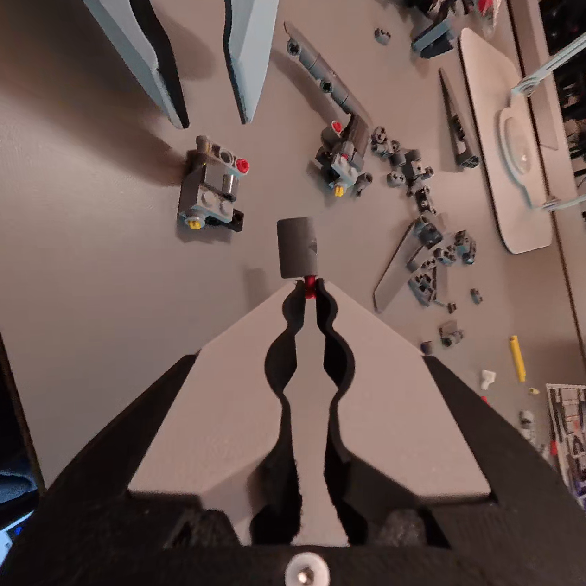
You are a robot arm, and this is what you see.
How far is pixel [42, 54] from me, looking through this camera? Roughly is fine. The depth of pixel [42, 54] is 13cm.
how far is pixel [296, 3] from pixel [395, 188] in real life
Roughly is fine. The distance separating pixel [395, 188] and pixel [296, 3] is roughly 12cm.
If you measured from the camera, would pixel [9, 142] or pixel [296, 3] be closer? Comparing pixel [9, 142] and pixel [296, 3], the smaller distance from the camera belongs to pixel [9, 142].
